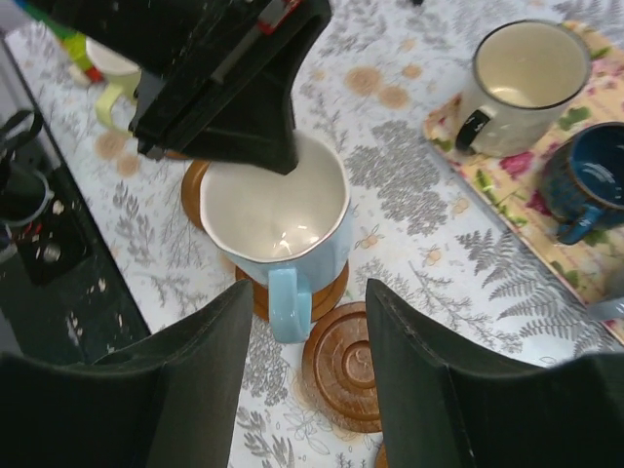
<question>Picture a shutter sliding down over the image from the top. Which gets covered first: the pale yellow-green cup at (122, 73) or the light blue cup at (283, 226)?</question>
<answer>The pale yellow-green cup.</answer>
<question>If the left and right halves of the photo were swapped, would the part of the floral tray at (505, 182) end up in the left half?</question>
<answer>Yes.</answer>
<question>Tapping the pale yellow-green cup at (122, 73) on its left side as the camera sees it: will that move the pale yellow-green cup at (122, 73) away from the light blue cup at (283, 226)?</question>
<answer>No.</answer>
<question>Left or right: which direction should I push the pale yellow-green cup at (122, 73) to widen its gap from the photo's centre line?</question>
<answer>Left.</answer>
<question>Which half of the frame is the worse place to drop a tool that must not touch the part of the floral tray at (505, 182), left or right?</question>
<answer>Right.</answer>
